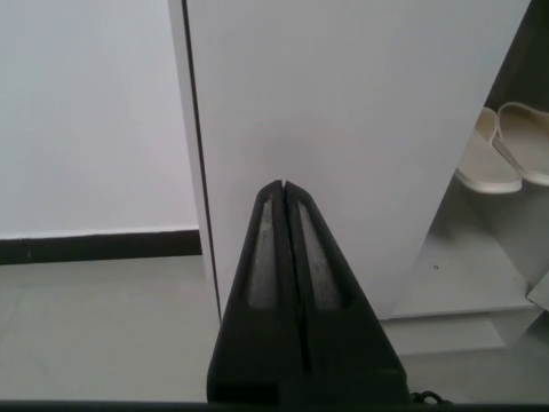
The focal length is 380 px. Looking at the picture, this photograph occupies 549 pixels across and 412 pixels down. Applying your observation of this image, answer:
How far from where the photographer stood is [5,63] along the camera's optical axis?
450 millimetres

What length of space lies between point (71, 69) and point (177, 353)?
0.42 metres

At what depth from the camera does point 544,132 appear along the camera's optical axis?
443 mm

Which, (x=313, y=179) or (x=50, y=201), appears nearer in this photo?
(x=313, y=179)

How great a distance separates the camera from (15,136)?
1.691ft

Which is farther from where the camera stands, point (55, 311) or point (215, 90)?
point (55, 311)

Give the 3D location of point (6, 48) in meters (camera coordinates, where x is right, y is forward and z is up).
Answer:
(-0.327, 0.440, 0.192)

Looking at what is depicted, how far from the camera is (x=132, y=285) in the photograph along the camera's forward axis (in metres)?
0.64

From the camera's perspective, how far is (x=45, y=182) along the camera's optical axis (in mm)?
570

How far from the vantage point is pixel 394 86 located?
0.863 ft

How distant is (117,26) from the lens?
43.9cm

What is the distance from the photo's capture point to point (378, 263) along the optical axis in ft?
1.29

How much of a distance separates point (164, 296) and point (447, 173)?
0.49 meters

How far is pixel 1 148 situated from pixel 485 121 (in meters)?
0.64

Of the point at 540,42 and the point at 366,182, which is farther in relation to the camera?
the point at 540,42

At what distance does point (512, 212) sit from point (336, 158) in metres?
0.39

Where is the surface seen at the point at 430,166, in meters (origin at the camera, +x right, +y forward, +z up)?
(0.126, 0.315, 0.032)
